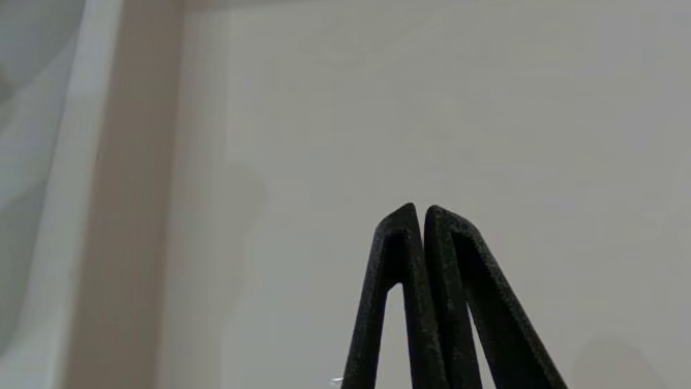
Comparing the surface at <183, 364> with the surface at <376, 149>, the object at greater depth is the surface at <376, 149>.
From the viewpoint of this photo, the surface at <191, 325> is 23.8 centimeters away.
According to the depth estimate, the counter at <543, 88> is 29.1 centimeters from the camera.
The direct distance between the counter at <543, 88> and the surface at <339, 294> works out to 13.0 centimeters.
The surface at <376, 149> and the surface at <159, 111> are 9.0 centimeters apart.
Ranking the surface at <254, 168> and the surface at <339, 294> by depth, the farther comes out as the surface at <254, 168>.
